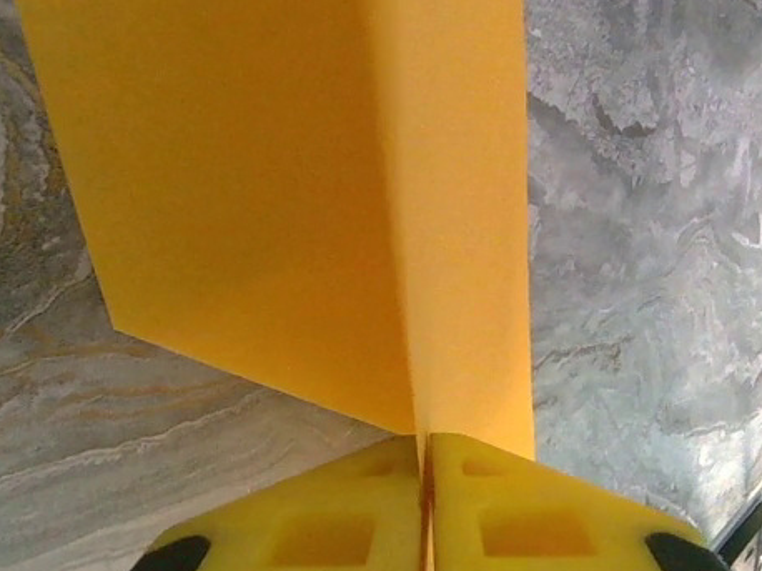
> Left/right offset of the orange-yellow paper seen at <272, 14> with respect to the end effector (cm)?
Close to 1.7 centimetres to the left.
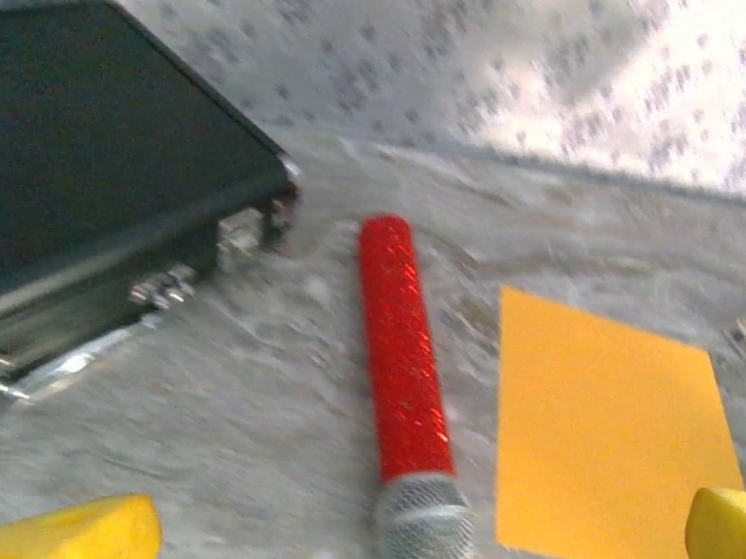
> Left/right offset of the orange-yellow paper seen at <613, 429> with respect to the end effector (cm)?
Close to 13.8 centimetres to the right.
